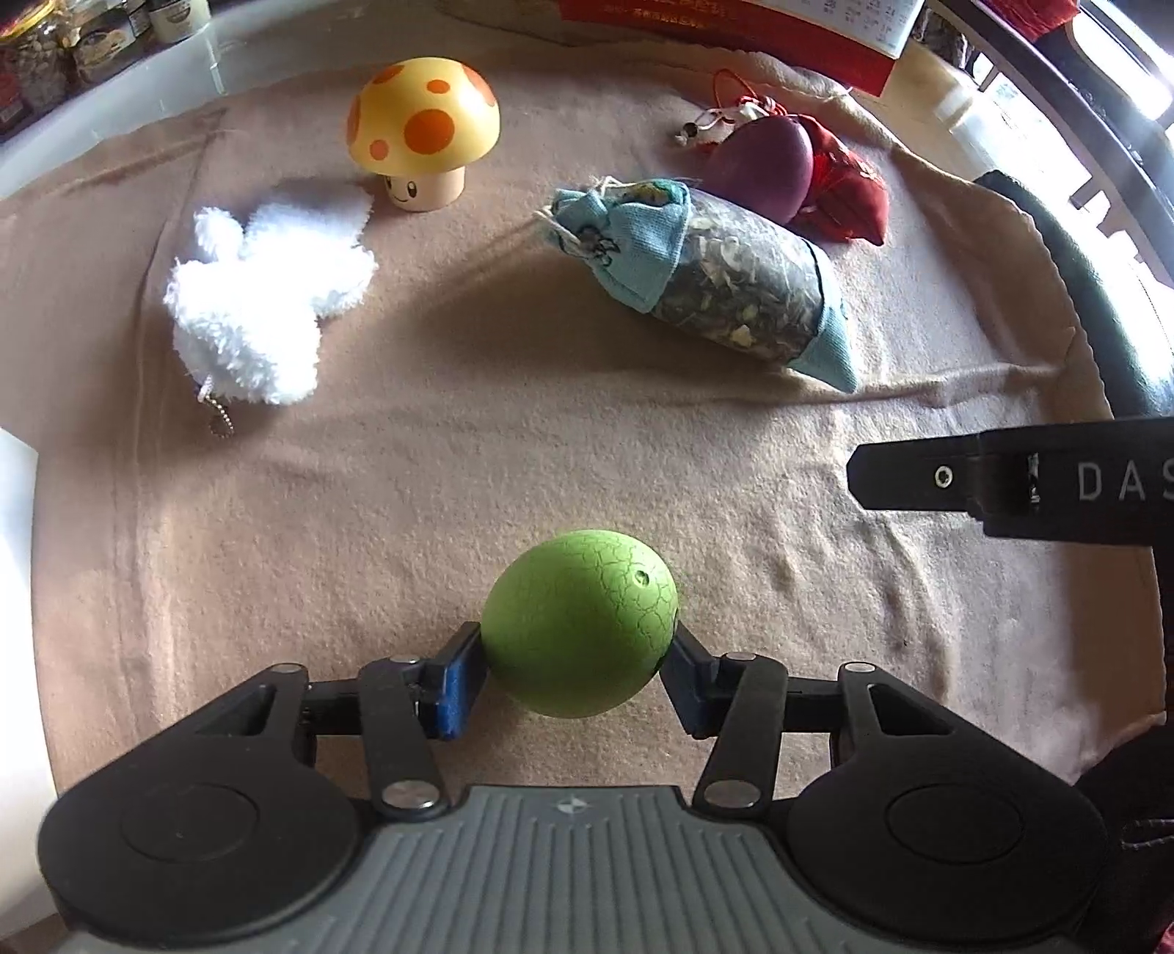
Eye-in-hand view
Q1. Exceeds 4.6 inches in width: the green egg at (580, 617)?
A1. nope

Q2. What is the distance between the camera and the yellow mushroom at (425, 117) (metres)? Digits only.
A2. 0.165

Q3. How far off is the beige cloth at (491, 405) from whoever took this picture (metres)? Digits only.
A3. 0.201

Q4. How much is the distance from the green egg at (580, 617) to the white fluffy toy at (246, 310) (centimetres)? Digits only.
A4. 14.5

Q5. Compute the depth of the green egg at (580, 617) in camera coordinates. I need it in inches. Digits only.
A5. 4.5

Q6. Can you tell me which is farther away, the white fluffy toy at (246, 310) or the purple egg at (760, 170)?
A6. purple egg

